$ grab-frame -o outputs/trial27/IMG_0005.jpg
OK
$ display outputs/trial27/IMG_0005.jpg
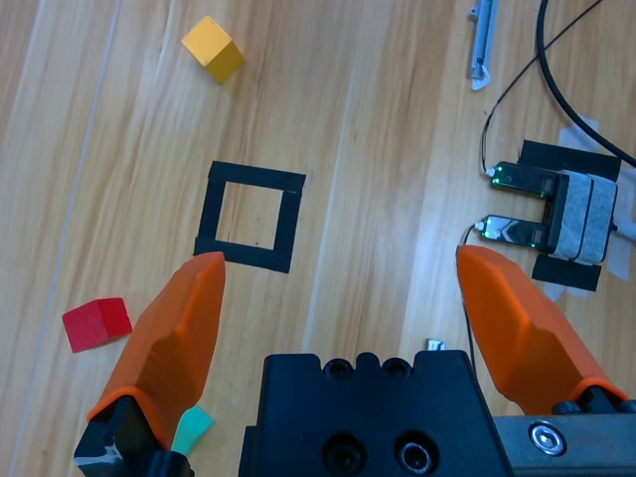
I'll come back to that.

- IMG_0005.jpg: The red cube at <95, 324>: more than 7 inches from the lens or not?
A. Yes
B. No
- A. Yes
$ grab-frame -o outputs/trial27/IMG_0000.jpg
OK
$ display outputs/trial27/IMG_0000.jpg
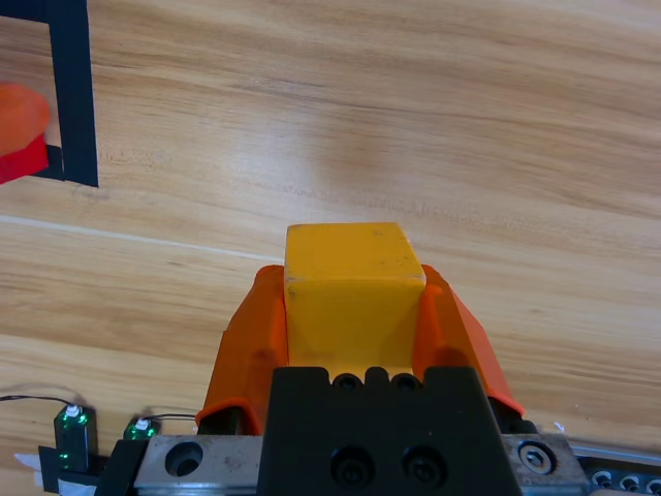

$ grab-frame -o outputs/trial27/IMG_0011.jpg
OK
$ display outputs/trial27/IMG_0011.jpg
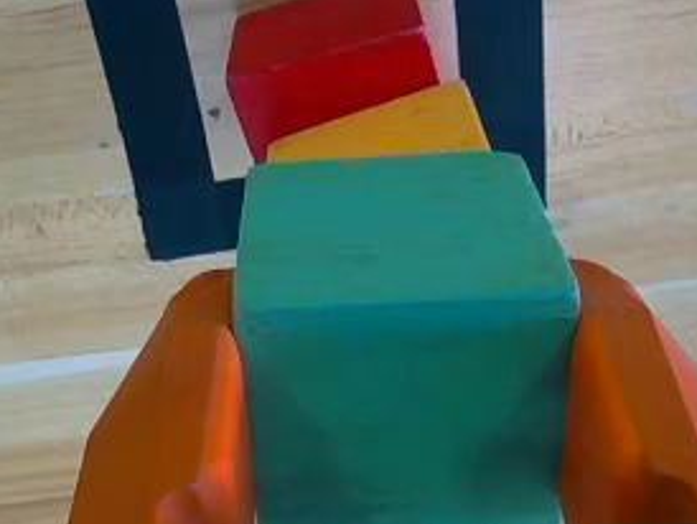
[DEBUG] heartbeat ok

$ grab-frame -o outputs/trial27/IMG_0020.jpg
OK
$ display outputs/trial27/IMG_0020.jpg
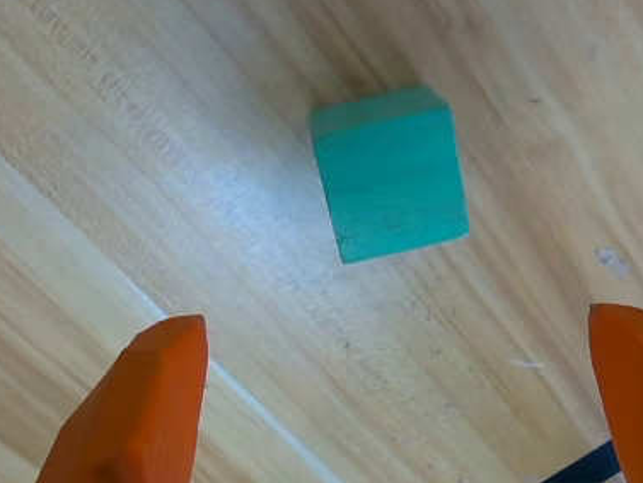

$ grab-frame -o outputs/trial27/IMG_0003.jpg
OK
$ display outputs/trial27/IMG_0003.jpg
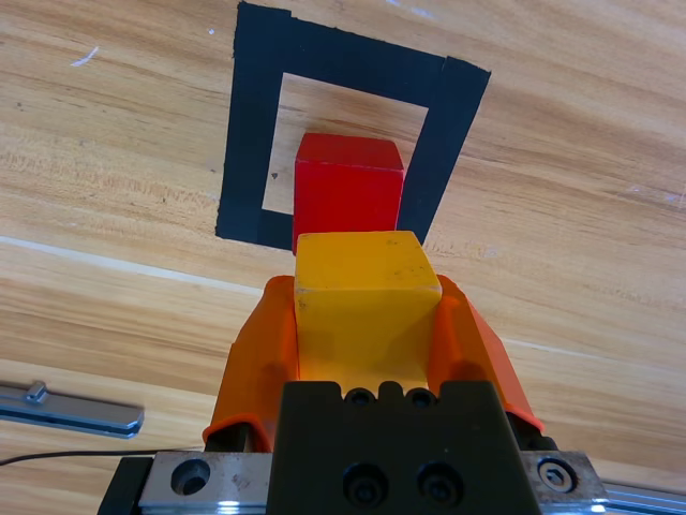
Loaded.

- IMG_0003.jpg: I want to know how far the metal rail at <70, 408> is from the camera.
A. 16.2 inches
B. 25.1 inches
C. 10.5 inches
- C. 10.5 inches
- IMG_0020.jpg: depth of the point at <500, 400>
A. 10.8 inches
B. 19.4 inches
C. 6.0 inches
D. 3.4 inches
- A. 10.8 inches
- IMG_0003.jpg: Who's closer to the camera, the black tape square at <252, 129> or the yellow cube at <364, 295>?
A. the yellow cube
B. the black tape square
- A. the yellow cube
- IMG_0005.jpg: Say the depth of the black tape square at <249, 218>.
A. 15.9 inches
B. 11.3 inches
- A. 15.9 inches
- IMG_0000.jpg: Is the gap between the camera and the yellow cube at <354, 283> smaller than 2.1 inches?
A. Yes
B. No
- B. No
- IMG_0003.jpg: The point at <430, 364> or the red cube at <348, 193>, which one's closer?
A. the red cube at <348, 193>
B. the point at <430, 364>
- B. the point at <430, 364>
